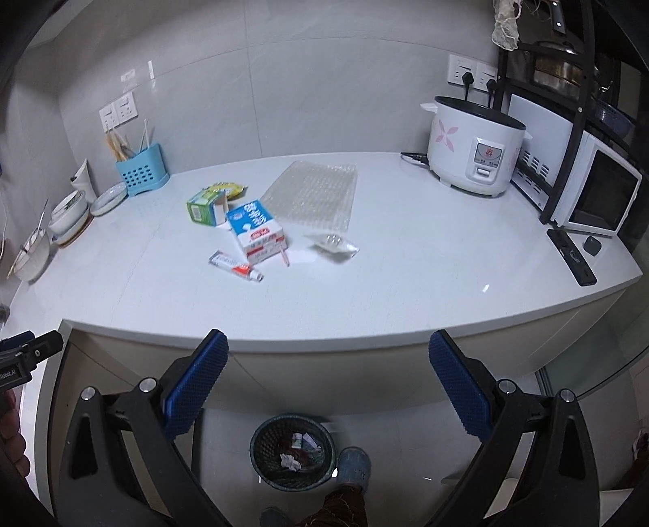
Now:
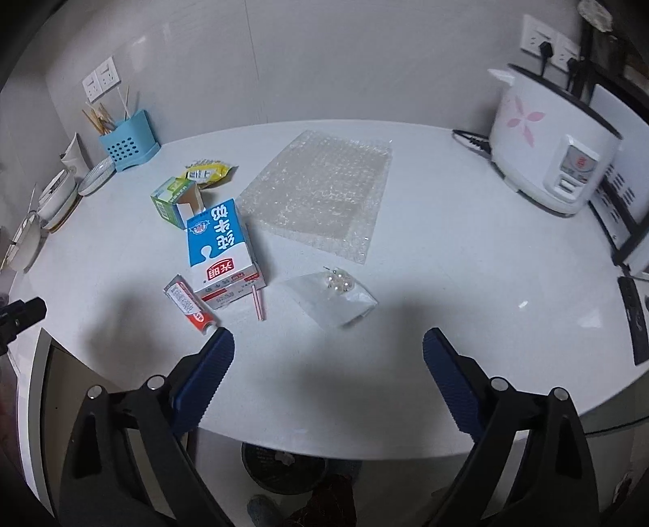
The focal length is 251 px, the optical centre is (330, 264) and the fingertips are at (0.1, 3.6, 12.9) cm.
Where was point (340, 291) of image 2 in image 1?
[335, 244]
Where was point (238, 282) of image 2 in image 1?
[271, 242]
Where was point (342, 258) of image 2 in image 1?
[333, 230]
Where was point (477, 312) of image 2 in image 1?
[427, 260]
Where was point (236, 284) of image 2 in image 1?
[270, 243]
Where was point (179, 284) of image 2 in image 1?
[221, 254]
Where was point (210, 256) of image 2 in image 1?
[250, 229]
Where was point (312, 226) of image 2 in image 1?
[310, 215]
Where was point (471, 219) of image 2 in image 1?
[415, 205]
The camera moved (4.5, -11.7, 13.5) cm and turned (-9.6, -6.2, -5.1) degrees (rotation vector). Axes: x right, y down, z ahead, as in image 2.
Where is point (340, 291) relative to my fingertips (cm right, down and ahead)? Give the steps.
In image 1: (335, 244)
Lens distortion: small
Without the rotation = (335, 244) rotated by (9.6, 6.2, 5.1) degrees = (367, 202)
Disparity in y = 202 - 291 = -89 px
Pixels from centre = 202 - 264 = -62 px
Depth = (focal length * move down - pixels from centre * move ahead) / disparity = (251 * (-11.7) - (-62) * 13.5) / (-89) = (-2936.7 - (-837)) / (-89) = -2099.7 / (-89) = 23.6 cm
Right of the camera = (x - centre x) * depth / focal length = (340 - 330) * 23.6 / 251 = 0.9 cm
Down from the camera = (y - centre y) * depth / focal length = (291 - 264) * 23.6 / 251 = 2.5 cm
From the fingertips = (right, down, depth) - fingertips = (0.9, 2.5, 23.6) - (0.1, 3.6, 12.9) = (0.8, -1.1, 10.7) cm
Would closing now pinch that exact spot? no
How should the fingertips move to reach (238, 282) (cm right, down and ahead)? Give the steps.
In image 1: (271, 242)
Lens distortion: small
Without the rotation = (271, 242) rotated by (9.6, 6.2, 5.1) degrees = (302, 195)
Disparity in y = 195 - 282 = -87 px
Pixels from centre = 195 - 264 = -69 px
Depth = (focal length * move down - pixels from centre * move ahead) / disparity = (251 * (-11.7) - (-69) * 13.5) / (-87) = (-2936.7 - (-931.5)) / (-87) = -2005.2 / (-87) = 23.0 cm
Right of the camera: about -8.9 cm
Down from the camera: about 1.8 cm
From the fingertips = (right, down, depth) - fingertips = (-8.9, 1.8, 23.0) - (0.1, 3.6, 12.9) = (-9.0, -1.8, 10.1) cm
Would closing now pinch that exact spot? no
